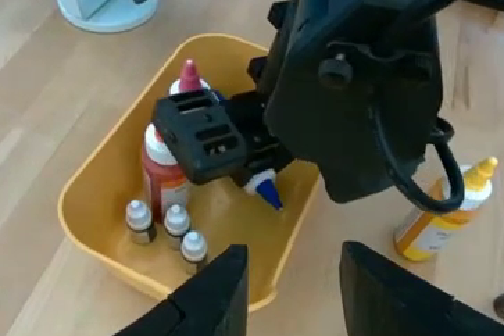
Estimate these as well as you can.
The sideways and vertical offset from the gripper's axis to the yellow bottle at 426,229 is 4.4 inches right and 3.3 inches down.
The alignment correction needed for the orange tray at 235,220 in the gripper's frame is 1.1 inches left and 3.6 inches down.
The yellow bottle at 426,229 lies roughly 9.6 inches from the fingertips.
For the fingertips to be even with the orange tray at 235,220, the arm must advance 9.2 inches.
